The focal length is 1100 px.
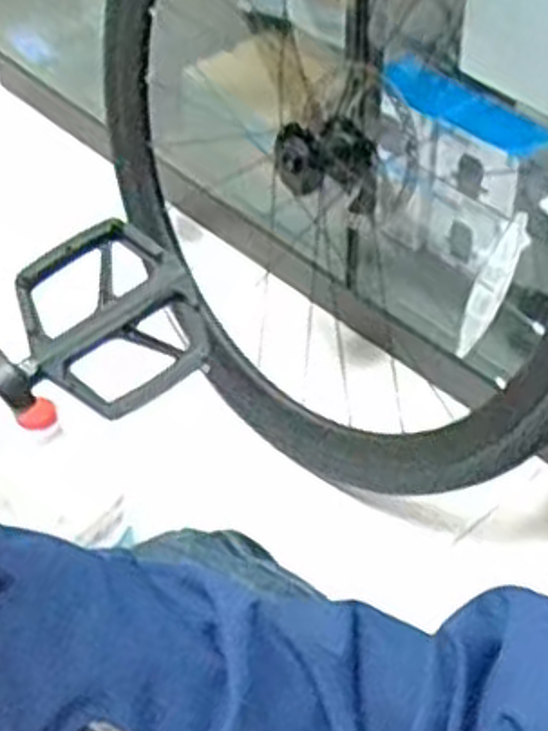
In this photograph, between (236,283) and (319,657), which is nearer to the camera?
(319,657)

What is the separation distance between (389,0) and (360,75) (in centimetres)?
14.4

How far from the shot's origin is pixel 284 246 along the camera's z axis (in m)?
1.323

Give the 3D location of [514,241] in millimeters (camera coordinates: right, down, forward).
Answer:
(195, -100, 883)

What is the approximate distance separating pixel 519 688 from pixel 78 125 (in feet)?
4.533

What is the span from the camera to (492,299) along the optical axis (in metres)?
0.932

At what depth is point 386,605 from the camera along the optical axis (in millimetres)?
1161

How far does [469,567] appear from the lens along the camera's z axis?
1128 millimetres

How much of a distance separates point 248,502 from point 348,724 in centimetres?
88.2

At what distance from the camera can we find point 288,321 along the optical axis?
4.278ft

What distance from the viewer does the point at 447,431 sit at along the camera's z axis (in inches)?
40.14

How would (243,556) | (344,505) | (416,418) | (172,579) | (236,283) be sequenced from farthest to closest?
(236,283) > (344,505) > (416,418) > (243,556) > (172,579)

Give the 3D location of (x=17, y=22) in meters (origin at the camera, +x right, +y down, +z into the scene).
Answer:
(-0.361, -0.485, 1.630)

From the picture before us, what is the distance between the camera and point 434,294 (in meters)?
1.333

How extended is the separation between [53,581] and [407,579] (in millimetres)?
867

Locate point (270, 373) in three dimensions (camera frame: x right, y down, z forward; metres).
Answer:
(-0.003, 0.010, 1.210)

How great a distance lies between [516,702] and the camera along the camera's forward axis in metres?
0.316

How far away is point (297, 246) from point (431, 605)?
44.6 cm

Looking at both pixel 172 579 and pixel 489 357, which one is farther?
pixel 489 357

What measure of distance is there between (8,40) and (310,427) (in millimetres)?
788

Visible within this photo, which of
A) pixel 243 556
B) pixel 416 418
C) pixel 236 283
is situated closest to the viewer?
pixel 243 556

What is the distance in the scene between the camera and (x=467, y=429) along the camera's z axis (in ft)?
3.284

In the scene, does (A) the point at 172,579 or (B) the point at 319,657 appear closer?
(B) the point at 319,657
